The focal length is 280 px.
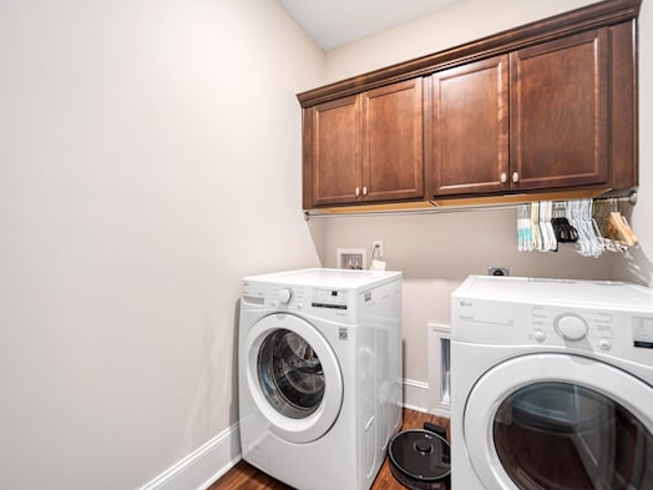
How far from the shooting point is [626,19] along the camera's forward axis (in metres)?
1.08

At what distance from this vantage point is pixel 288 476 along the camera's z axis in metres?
1.26

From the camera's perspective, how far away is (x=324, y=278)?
1444 millimetres

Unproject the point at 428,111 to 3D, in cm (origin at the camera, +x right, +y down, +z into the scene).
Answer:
(59, -75, 153)

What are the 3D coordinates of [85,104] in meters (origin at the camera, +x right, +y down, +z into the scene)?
(-0.82, -0.48, 1.06)

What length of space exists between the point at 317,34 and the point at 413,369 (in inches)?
101

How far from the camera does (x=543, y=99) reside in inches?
48.1

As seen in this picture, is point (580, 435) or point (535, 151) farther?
point (535, 151)

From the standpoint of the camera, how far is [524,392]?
0.81 meters

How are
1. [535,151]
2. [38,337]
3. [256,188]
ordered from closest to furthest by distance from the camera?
1. [38,337]
2. [535,151]
3. [256,188]

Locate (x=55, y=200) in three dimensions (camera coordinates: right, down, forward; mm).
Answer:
(-862, -140, 995)

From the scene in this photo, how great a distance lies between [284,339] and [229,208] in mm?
751

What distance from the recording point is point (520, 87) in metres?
1.28

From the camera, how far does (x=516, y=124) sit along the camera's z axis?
1282 millimetres

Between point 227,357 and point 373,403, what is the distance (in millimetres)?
793

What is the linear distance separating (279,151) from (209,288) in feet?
3.24

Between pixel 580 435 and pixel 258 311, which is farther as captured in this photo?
pixel 258 311

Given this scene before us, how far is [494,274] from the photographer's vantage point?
157 cm

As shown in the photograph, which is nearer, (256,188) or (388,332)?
(388,332)

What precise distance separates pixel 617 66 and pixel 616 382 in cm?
132

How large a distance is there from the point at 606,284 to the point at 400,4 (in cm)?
203

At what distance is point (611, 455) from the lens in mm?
703

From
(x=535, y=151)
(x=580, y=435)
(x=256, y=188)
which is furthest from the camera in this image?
(x=256, y=188)
